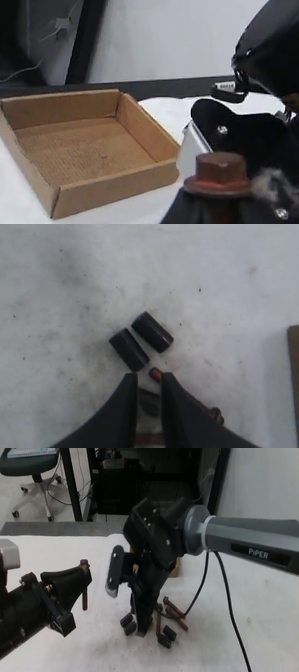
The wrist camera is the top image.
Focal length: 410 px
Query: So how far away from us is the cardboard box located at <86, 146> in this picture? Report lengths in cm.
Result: about 48.8 centimeters
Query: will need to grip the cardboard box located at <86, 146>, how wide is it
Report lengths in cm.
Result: about 16.6 centimeters
